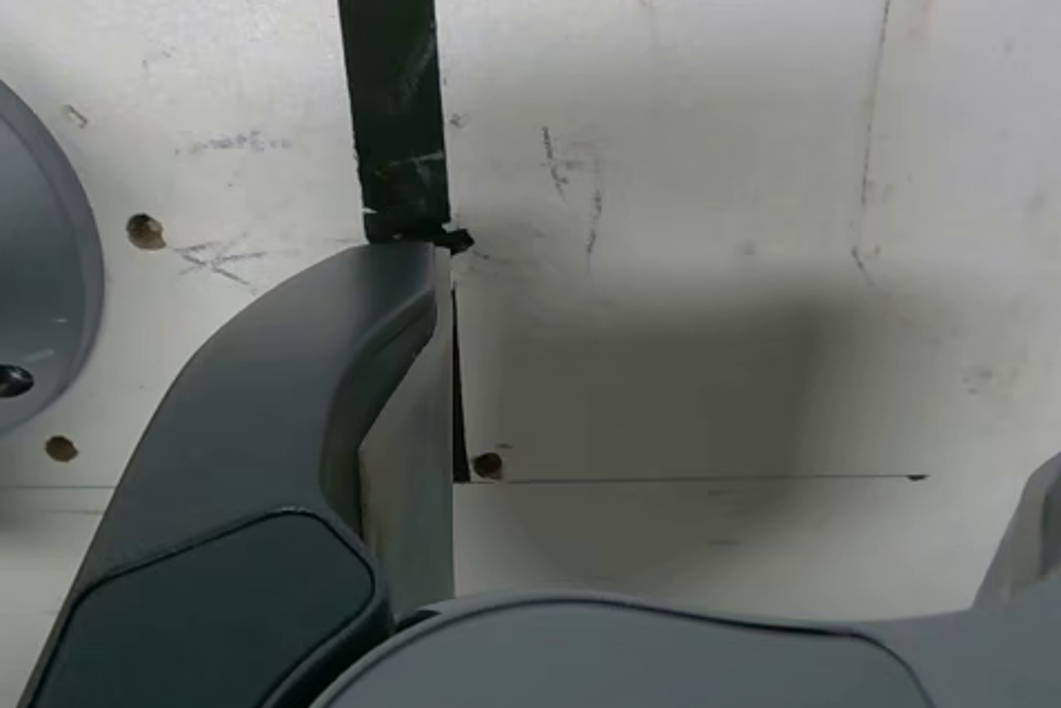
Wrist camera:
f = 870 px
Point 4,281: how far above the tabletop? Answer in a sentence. Point 4,281 is 1.8 cm above the tabletop.
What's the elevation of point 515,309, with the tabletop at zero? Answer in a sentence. Relative to the tabletop, the height of point 515,309 is 0.0 cm.
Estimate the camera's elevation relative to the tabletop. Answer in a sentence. The camera is 19.1 cm above the tabletop.
